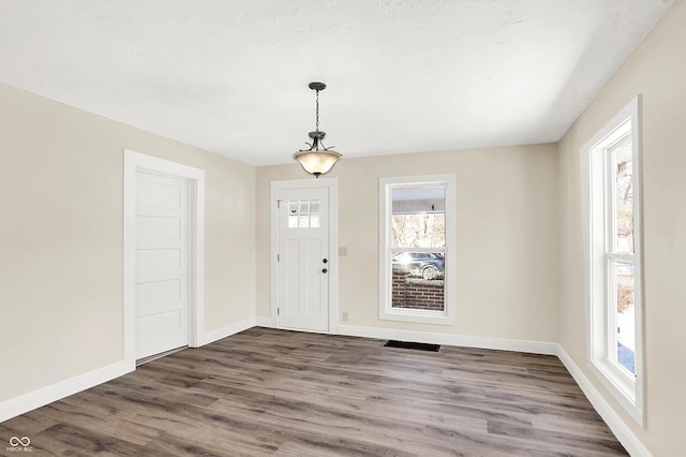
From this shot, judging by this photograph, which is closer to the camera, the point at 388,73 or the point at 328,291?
the point at 388,73

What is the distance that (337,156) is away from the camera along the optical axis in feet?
9.76

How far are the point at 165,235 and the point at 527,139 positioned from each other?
170 inches

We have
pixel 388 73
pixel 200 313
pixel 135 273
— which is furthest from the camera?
pixel 200 313

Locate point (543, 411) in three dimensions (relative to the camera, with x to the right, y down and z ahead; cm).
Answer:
(157, 143, 293)

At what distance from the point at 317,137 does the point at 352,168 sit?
2.23 m

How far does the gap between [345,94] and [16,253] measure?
277 centimetres

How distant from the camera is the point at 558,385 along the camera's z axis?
11.3 feet

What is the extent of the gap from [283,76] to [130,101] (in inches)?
56.1

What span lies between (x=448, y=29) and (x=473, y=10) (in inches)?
7.4

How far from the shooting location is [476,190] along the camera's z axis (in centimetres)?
466

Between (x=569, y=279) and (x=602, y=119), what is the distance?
68.8 inches

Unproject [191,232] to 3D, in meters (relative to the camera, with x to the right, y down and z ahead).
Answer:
(-1.87, 0.05, 4.63)

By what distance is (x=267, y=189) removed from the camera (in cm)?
570

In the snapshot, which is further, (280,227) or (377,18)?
(280,227)

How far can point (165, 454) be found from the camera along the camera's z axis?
7.68 ft

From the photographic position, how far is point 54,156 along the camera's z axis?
10.1 feet

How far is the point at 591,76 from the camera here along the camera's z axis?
8.54ft

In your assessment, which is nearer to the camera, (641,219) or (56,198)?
(641,219)

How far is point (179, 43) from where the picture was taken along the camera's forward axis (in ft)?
7.18

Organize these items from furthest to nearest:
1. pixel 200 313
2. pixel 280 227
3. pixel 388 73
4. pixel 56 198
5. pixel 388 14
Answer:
pixel 280 227 > pixel 200 313 > pixel 56 198 > pixel 388 73 > pixel 388 14

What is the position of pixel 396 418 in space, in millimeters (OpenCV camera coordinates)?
(398, 1427, 2811)

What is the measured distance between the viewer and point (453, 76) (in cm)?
263
